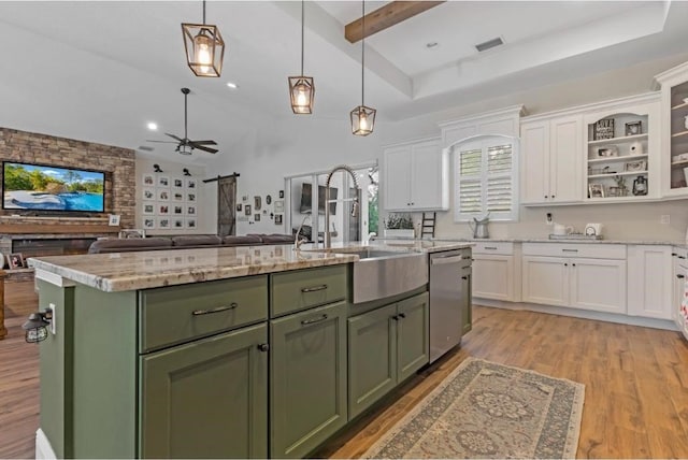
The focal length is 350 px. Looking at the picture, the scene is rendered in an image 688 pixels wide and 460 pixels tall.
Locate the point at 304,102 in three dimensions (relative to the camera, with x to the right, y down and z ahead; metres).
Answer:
(-0.27, -0.88, 2.39)

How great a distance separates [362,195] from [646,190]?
13.6ft

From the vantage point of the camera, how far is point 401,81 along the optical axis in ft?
16.2

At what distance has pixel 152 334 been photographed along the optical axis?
0.98 meters

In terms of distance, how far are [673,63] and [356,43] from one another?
3.56m

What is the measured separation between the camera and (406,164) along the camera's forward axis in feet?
18.3

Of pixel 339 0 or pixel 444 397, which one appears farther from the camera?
pixel 339 0

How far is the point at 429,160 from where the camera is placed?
533 centimetres

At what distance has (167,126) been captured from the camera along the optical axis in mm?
7707

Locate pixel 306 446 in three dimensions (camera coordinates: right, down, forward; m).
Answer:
(-0.16, 0.91, 1.46)

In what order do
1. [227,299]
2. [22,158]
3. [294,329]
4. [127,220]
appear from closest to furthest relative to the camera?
[227,299] < [294,329] < [22,158] < [127,220]

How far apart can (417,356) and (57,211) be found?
28.1 ft

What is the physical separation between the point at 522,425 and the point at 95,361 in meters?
1.99

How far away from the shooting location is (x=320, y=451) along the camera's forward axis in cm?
162

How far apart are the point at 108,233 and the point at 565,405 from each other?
29.8 feet

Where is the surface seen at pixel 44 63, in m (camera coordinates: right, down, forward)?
(-4.73, -2.62, 5.48)

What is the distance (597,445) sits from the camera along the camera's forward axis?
5.49 feet

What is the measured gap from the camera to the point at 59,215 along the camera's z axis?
7543 millimetres

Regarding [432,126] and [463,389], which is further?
[432,126]

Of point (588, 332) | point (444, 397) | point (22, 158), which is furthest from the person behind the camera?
point (22, 158)

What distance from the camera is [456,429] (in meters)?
1.79

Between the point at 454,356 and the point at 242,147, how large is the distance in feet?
25.6

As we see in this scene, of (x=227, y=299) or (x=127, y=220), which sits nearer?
(x=227, y=299)
